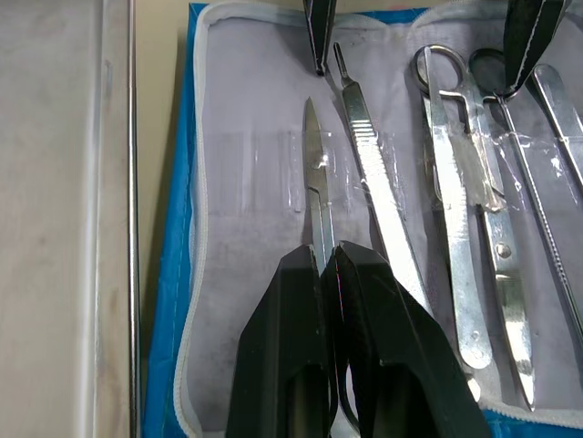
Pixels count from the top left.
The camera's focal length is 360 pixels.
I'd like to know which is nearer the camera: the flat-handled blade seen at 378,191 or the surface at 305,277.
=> the surface at 305,277
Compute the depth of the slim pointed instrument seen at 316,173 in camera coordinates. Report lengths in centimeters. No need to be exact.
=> about 13 centimeters
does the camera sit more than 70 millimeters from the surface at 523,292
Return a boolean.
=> true
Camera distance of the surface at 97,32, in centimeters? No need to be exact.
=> about 16 centimeters
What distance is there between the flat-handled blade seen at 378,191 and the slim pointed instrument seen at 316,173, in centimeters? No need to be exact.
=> about 2 centimeters
